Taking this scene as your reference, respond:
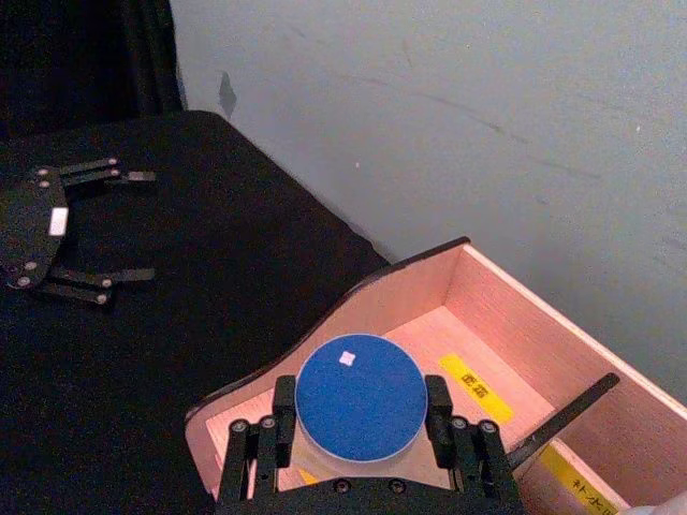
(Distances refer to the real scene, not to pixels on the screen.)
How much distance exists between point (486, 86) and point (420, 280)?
152 mm

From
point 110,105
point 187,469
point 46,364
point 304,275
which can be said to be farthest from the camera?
point 110,105

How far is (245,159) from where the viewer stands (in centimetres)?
61.4

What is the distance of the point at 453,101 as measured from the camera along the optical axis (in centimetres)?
32.7

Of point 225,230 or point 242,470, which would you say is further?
point 225,230

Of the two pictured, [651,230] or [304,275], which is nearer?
[651,230]

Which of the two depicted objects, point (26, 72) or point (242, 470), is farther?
point (26, 72)

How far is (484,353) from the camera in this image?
26.6cm

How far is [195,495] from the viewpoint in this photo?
10.59 inches

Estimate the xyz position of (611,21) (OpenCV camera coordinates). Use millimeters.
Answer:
(145, -127, 224)

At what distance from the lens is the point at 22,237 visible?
24.8cm

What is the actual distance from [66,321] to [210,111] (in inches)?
20.24

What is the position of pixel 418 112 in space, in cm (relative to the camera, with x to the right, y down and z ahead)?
(6.6, -12.5, 36.2)

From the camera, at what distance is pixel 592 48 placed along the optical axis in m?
0.24

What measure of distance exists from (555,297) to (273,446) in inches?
10.23

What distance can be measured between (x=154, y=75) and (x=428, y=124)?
66.0cm

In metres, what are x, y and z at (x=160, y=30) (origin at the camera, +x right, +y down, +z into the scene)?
(-0.327, -0.412, 0.758)

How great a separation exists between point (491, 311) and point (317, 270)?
21.8 centimetres

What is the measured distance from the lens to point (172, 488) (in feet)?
0.89

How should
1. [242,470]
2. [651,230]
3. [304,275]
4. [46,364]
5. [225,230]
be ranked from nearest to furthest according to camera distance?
[242,470] < [651,230] < [46,364] < [304,275] < [225,230]

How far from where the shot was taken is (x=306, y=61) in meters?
0.47

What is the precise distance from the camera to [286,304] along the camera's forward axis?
0.40 m

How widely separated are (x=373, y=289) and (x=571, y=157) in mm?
156
